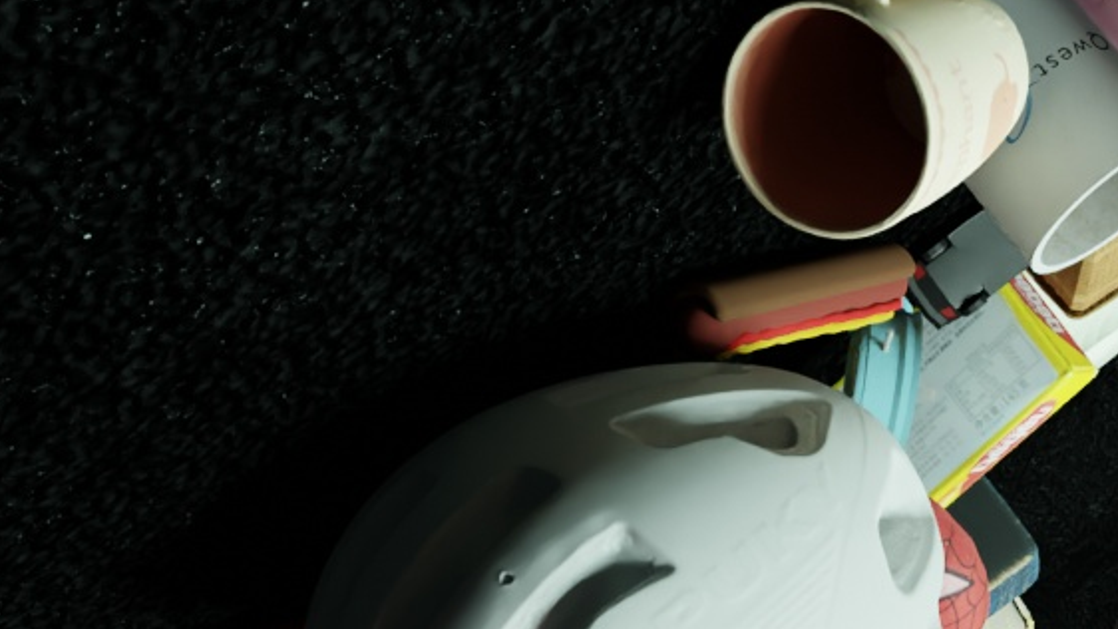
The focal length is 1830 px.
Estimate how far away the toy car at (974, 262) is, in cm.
95.3
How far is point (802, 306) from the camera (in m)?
0.829
